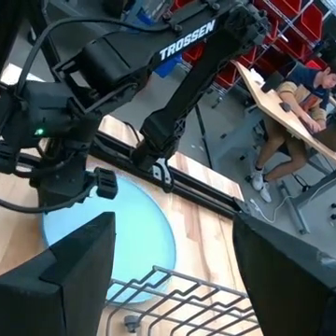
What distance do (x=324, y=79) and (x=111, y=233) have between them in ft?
9.95

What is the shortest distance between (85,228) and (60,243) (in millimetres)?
12

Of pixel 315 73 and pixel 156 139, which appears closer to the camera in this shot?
pixel 156 139

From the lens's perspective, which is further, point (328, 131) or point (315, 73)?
point (315, 73)

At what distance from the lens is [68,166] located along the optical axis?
1.270 ft

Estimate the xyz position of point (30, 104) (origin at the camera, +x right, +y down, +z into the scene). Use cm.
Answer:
(-14.3, -6.6, 30.3)

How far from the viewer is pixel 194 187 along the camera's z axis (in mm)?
823

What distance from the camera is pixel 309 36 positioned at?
4.14m

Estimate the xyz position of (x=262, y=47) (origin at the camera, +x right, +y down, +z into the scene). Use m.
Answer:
(1.070, -1.378, 3.528)

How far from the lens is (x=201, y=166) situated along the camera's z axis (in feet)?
3.08

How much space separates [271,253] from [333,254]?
3.55 meters

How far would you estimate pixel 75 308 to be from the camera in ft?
0.20

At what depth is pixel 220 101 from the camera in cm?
396.5

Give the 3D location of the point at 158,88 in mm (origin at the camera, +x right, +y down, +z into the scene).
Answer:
(-100, -822, 3161)

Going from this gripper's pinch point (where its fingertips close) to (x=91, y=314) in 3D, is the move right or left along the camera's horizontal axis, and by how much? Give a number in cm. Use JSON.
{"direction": "left", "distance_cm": 2.2}

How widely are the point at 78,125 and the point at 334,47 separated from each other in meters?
4.73

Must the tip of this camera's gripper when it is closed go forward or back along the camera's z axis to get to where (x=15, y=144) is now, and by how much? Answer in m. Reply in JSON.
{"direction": "forward", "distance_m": 0.217}

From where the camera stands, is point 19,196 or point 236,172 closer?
point 19,196

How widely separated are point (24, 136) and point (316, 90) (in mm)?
2959

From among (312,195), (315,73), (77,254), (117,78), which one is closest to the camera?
(77,254)

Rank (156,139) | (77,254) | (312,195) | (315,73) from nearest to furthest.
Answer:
(77,254) < (156,139) < (315,73) < (312,195)

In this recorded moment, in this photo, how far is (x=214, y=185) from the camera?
2.989ft

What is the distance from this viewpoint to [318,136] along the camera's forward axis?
246.4cm

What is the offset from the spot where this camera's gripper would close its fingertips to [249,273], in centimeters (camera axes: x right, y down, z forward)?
(2.2, 1.3, -1.6)

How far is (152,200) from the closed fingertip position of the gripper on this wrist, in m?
0.54

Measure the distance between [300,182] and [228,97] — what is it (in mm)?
1521

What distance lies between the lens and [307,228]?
3085mm
